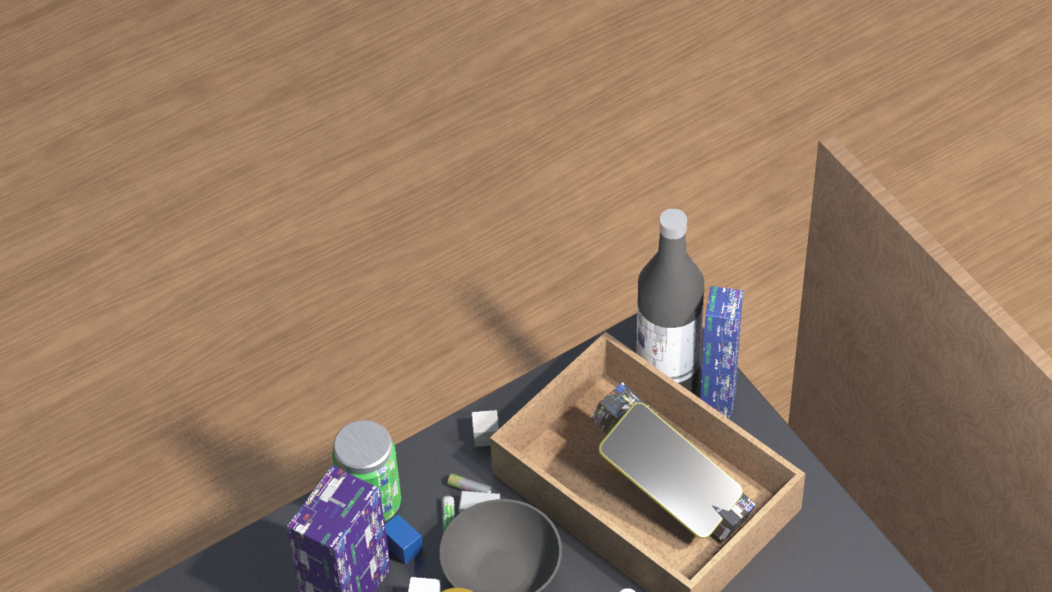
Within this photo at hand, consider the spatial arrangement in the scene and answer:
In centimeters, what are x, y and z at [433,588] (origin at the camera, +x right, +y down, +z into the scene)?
(-10.3, 32.6, 269.8)

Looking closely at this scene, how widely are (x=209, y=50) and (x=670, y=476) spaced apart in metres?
2.06

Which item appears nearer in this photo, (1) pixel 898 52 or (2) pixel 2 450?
(2) pixel 2 450

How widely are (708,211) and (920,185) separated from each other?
379mm

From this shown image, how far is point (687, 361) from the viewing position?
9.263 ft

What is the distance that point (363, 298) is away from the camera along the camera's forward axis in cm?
416.1

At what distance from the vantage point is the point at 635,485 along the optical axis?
9.216 feet

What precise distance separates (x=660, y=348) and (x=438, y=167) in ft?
5.24

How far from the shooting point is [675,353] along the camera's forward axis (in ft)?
9.20

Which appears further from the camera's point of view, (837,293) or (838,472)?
(838,472)

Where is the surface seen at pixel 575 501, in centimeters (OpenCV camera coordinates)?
(5.6, 23.1, 271.3)

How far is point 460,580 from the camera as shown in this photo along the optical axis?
272.3 cm

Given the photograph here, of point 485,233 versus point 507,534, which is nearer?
point 507,534

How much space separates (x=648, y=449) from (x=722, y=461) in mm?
140

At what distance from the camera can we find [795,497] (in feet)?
9.02

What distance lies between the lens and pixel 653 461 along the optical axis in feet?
8.93

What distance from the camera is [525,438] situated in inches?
111.31
